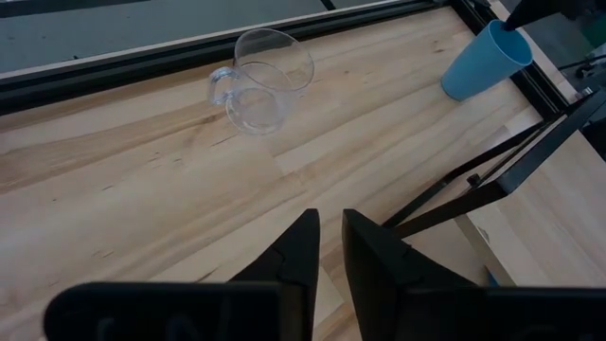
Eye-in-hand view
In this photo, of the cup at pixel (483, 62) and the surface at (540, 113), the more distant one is the surface at (540, 113).
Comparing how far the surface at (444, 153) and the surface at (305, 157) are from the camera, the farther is the surface at (444, 153).
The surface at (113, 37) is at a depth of 123.5 centimeters.
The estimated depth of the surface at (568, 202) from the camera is 23.9 centimeters.
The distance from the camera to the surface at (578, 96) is 63.5 centimeters.
